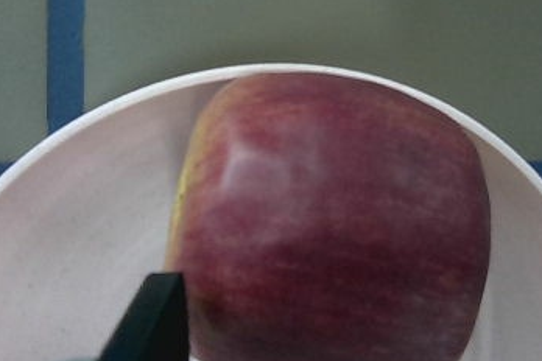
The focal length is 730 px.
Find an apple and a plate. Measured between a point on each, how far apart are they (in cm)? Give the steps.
Apple: pixel (330, 237), depth ≈ 15.1 cm
Plate: pixel (39, 268), depth ≈ 19.3 cm
Offset in the image plane ≈ 8.0 cm
Depth offset = 19.3 − 15.1 = 4.2 cm
Straight-line distance = √(offset in the image plane² + depth offset²) = √(8.0² + 4.2²) = 9.0 cm
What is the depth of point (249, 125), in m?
0.16
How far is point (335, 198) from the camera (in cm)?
15.2
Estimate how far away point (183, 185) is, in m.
0.17
